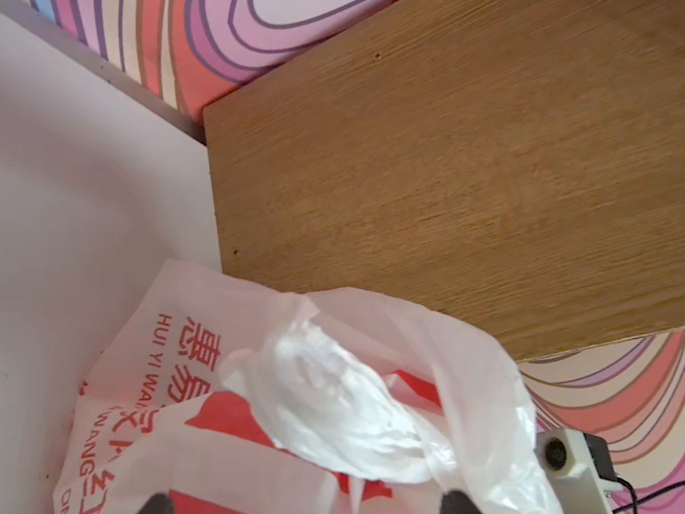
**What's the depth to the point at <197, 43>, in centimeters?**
around 35.9cm

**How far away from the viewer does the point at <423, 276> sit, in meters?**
around 0.313m

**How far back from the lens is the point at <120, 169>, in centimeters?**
around 30.1cm

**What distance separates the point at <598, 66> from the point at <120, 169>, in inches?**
around 12.4in

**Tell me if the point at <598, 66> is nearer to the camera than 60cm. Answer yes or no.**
yes

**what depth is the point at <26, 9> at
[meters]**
around 0.280m

